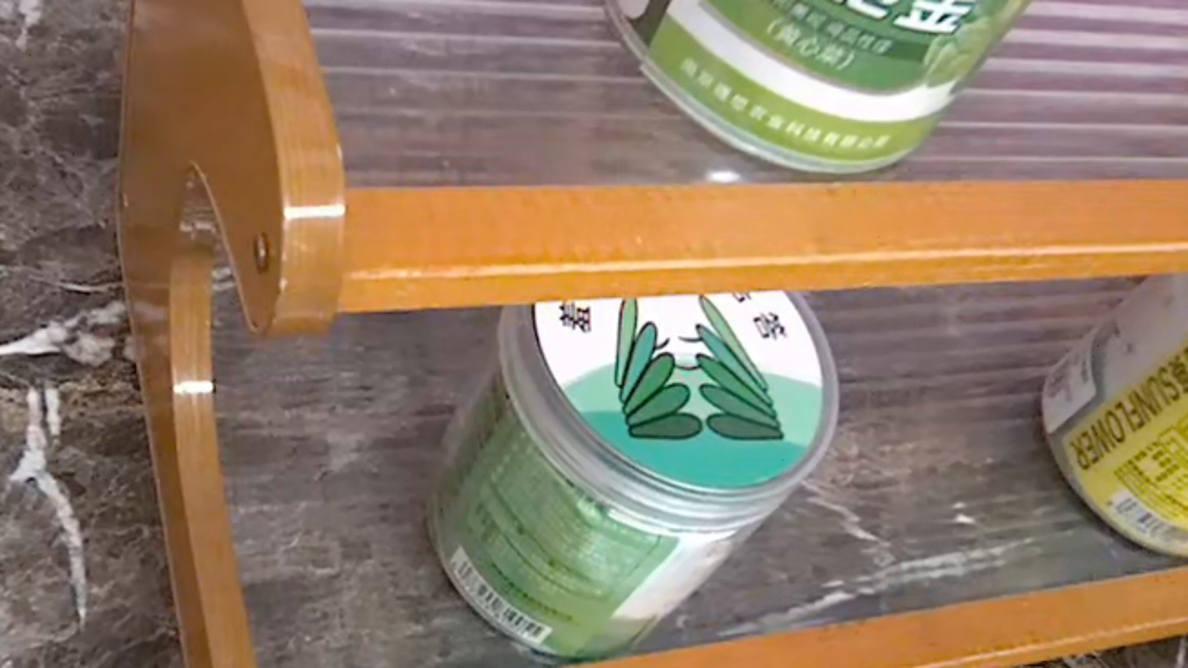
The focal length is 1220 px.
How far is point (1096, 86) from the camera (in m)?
0.295
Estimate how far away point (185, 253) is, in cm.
29.5
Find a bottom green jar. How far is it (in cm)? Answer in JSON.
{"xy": [650, 422], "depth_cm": 27.7}
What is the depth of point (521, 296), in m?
0.216
